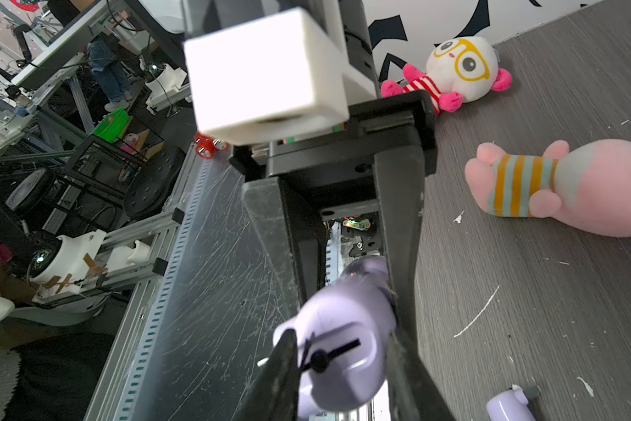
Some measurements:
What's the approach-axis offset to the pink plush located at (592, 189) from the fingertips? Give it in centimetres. 20.4
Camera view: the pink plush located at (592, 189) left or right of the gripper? right
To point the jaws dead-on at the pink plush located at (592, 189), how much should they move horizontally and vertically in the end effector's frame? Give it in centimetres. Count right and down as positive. [24.0, 6.8]
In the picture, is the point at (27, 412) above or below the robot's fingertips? below
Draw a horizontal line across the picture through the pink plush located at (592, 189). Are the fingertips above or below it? below
